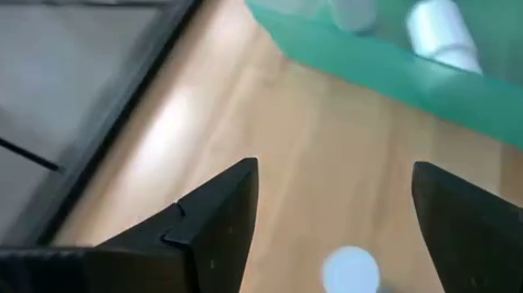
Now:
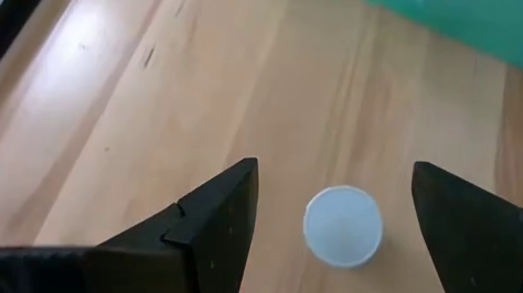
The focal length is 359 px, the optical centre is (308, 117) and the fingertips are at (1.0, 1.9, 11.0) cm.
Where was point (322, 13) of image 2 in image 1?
[349, 107]
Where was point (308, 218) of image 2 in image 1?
[327, 268]
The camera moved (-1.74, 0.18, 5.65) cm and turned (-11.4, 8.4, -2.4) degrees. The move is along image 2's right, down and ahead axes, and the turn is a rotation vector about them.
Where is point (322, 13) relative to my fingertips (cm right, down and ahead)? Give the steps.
Match in image 1: (349, 107)
Lens distortion: small
Corrected for the turn = (349, 107) rotated by (11.4, -8.4, 2.4) degrees = (298, 35)
Shift in x = 298 - 322 = -24 px
Pixels from centre = 298 - 308 = -10 px
Depth = (focal length * move right - pixels from centre * move ahead) / shift = (359 * (-1.74) - (-10) * 5.65) / (-24) = (-624.66 - (-56.5)) / (-24) = -568.16 / (-24) = 23.7 cm
Right of the camera = (x - centre x) * depth / focal length = (322 - 308) * 23.7 / 359 = 0.9 cm
Down from the camera = (y - centre y) * depth / focal length = (13 - 117) * 23.7 / 359 = -6.9 cm
From the fingertips = (right, down, depth) - fingertips = (0.9, -6.9, 23.7) - (1.0, 1.9, 11.0) = (-0.1, -8.8, 12.7) cm
If I closed now, would that point be between the fingertips? no
